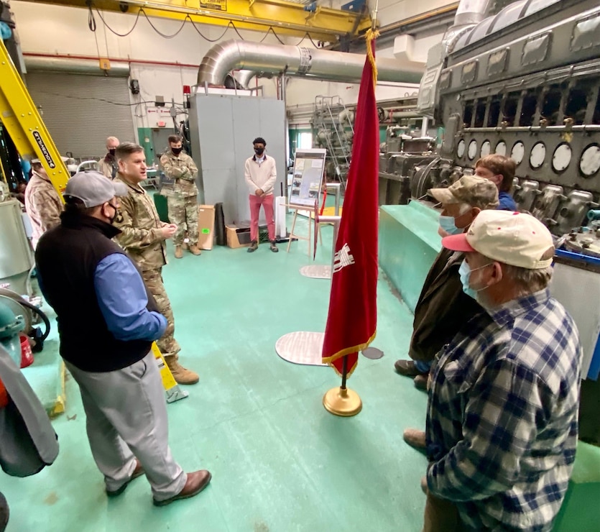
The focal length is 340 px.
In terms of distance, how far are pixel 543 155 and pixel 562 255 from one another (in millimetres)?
1973

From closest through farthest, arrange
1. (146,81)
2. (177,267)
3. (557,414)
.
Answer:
(557,414), (177,267), (146,81)

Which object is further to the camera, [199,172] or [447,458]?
[199,172]

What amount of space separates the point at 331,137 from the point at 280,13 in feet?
13.7

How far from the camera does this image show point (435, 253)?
3062mm

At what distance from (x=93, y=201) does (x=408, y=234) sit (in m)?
3.15

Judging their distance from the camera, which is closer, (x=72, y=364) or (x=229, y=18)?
(x=72, y=364)

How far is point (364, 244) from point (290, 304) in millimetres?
2003

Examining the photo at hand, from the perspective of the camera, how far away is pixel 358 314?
2.16 m

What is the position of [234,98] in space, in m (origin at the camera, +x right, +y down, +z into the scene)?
(-1.10, -2.83, 5.68)

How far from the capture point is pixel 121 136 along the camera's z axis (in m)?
11.4

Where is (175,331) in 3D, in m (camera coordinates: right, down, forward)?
(-1.25, 0.65, 3.39)

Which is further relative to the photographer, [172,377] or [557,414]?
[172,377]

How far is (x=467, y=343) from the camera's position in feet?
3.28

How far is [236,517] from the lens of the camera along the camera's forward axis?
1.73m

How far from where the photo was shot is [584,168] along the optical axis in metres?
2.55

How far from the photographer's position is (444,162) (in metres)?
4.86

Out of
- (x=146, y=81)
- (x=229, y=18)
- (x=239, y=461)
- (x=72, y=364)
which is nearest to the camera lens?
(x=72, y=364)

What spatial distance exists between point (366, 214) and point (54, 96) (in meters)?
12.4

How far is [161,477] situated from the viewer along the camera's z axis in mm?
1673

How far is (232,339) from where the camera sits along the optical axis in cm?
325

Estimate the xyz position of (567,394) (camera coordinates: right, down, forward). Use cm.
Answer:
(70, 33, 88)

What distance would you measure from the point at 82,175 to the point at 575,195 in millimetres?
3204
